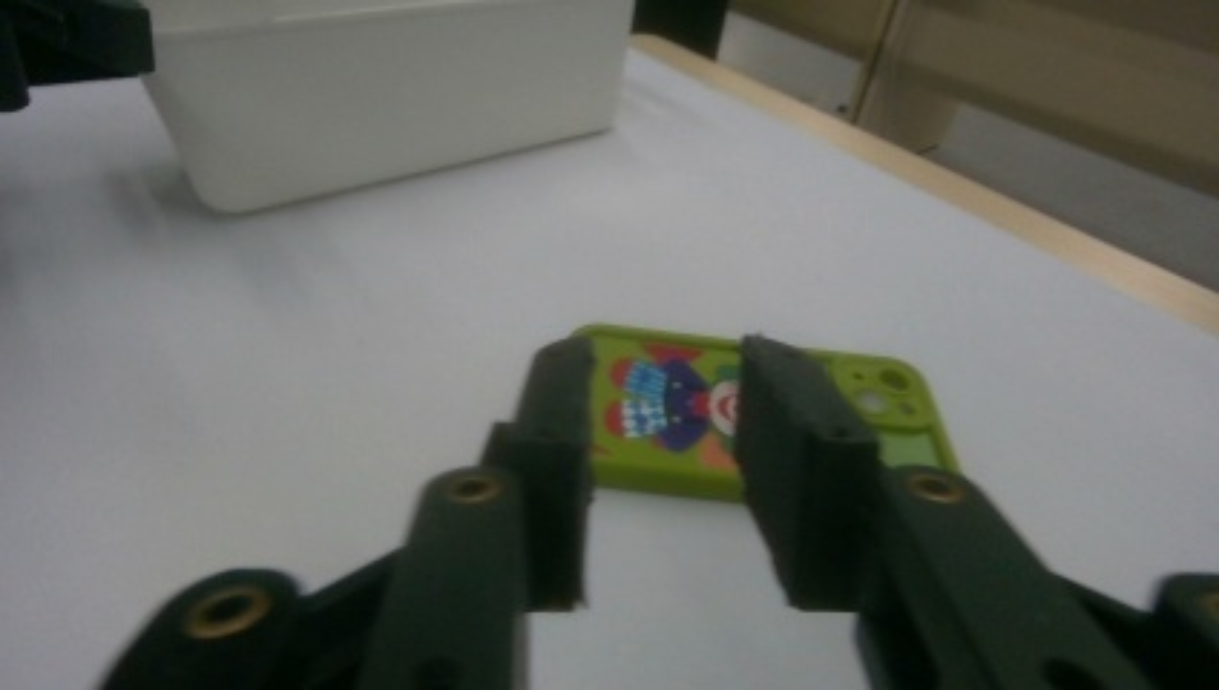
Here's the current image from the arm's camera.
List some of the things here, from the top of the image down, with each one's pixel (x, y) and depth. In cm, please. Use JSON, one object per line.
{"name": "white plastic bin", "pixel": [263, 102], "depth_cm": 29.8}
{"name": "green toy phone", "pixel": [662, 403], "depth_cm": 23.9}

